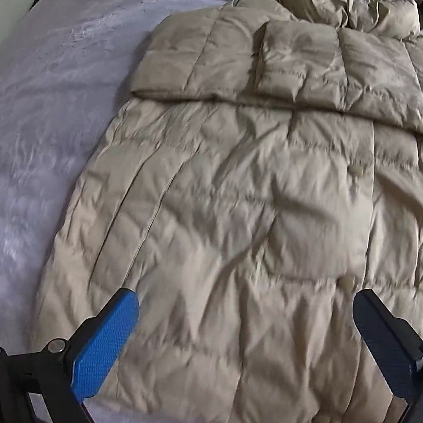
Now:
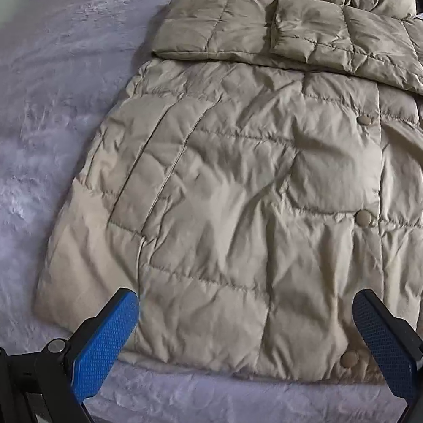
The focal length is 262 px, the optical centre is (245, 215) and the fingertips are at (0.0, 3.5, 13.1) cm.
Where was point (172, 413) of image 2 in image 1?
out of view
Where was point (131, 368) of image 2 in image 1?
[116, 414]
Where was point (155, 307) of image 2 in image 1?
[134, 368]
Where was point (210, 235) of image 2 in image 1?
[183, 306]
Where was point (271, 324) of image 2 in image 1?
[242, 389]
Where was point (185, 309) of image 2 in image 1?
[161, 371]
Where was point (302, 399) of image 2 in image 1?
out of view
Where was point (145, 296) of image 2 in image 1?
[124, 356]
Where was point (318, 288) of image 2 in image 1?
[289, 359]
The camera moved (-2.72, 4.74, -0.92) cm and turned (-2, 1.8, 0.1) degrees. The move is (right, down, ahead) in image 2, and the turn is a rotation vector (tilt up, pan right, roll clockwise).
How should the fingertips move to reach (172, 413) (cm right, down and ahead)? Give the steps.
Same point in image 1: out of view, so can't triangulate
Depth ≈ 17.8 cm
Right of the camera ≈ -6.6 cm
Down from the camera ≈ 17.7 cm
Offset = (right, down, depth) - fingertips = (-6.6, 17.7, 17.8) - (0.0, 3.5, 13.1) = (-6.6, 14.2, 4.7) cm
Would closing now pinch that exact spot? no
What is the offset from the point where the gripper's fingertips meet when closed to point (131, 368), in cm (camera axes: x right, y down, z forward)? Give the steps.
Same point in image 1: (116, 414)
Lens distortion: too large to triangulate
Depth ≈ 17.9 cm
Right of the camera ≈ -9.7 cm
Down from the camera ≈ 13.0 cm
Offset = (right, down, depth) - fingertips = (-9.7, 13.0, 17.9) - (0.0, 3.5, 13.1) = (-9.7, 9.5, 4.8) cm
Would closing now pinch that exact spot? no
